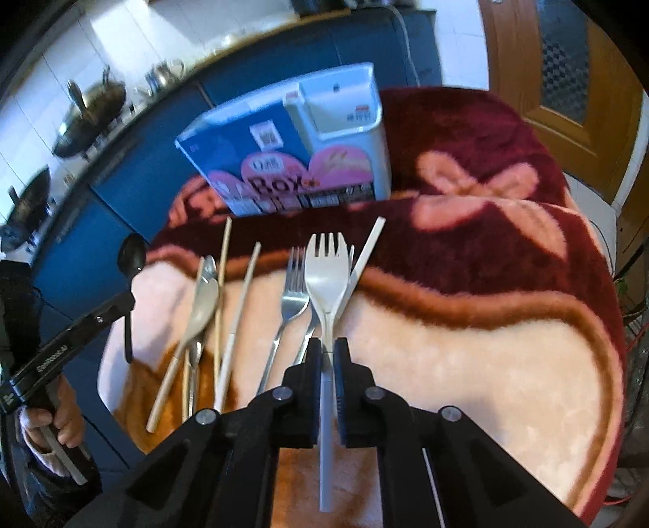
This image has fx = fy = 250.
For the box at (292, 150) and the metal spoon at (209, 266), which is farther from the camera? The metal spoon
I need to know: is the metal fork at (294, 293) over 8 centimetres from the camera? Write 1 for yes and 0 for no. 1
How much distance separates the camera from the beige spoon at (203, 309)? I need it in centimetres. 19.7 centimetres
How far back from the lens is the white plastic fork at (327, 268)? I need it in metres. 0.146 metres
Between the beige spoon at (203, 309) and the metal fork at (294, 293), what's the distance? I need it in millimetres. 85 millimetres
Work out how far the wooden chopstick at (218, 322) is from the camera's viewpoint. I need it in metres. 0.195 metres
